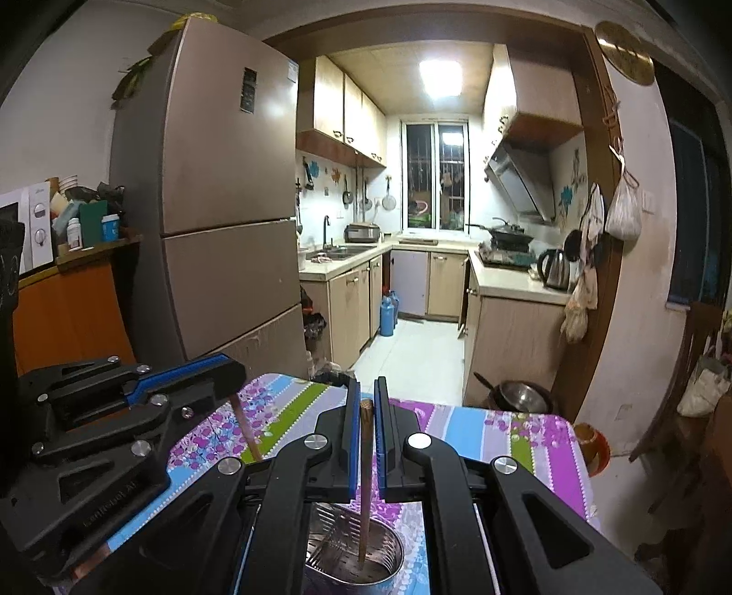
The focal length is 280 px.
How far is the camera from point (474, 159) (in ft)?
8.74

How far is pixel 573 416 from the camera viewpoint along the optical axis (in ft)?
3.33

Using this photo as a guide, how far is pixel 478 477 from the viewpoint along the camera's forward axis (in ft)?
0.22

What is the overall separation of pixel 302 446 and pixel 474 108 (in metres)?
3.29

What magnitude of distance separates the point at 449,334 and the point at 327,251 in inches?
54.23

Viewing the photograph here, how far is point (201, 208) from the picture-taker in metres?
0.64

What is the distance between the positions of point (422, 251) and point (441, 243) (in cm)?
26.8

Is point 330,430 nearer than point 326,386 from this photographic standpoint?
Yes

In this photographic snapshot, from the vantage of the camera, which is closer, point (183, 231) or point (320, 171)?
point (183, 231)

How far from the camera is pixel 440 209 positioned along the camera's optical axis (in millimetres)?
3066

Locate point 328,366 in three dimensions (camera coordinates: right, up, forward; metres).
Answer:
(-0.209, -0.320, 1.627)

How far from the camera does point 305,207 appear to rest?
7.227 ft

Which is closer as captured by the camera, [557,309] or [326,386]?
[326,386]

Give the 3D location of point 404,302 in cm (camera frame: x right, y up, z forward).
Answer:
(42.5, 10.4, 296.8)

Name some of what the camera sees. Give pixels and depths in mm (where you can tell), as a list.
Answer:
- light chopstick (365, 476)
- floral striped tablecloth (503, 426): 497 mm
- metal bowl (522, 396): 1236 mm

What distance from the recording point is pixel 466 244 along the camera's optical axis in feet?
9.06

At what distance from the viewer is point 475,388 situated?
147.5cm

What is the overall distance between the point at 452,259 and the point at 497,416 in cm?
229.9
